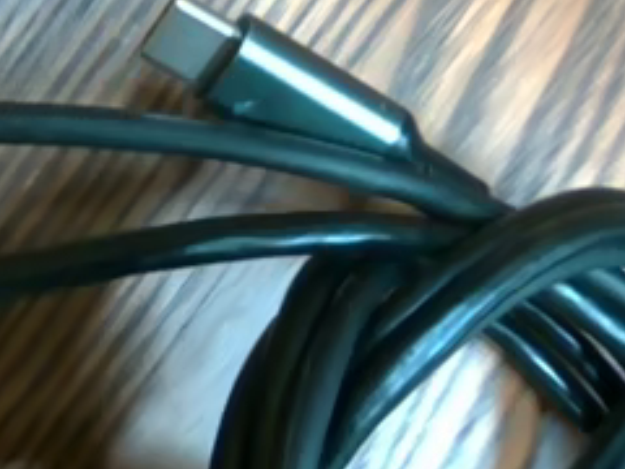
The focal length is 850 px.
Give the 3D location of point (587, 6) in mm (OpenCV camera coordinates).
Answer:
(41, -34, 131)

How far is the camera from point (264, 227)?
9.3 centimetres

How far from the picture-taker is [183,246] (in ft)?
0.301

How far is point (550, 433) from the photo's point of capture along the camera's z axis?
0.470 feet

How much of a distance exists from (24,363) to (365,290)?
48 mm

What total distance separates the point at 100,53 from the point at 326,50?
0.101ft

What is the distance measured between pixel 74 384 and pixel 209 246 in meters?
0.034

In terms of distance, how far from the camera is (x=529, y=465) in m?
0.143

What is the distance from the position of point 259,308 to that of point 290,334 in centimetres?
3.0

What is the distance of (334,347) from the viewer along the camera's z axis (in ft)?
0.299

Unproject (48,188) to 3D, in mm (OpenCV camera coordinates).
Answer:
(-34, -6, 106)

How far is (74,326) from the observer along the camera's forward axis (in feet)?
0.362

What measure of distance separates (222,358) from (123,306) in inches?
0.63

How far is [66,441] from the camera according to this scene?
0.113 metres

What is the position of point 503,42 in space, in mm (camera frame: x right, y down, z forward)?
(28, -28, 126)

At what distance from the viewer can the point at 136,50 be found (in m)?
0.107

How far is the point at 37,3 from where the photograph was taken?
0.334ft
